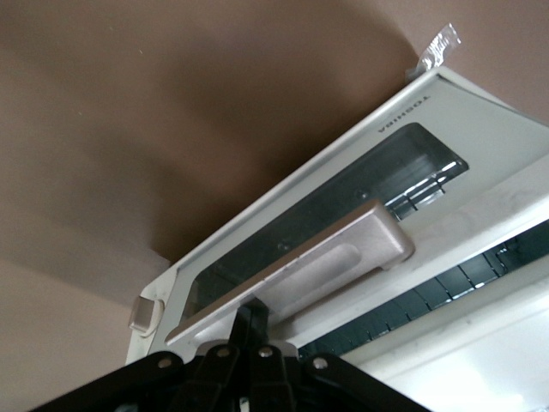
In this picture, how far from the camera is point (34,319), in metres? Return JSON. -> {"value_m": 0.416}
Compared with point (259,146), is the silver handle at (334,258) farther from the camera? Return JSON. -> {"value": false}
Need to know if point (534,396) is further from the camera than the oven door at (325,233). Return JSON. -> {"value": true}
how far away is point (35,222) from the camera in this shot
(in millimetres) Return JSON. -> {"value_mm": 320}
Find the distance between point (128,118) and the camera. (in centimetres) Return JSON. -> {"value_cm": 26.7}
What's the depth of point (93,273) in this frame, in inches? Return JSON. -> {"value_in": 14.9}
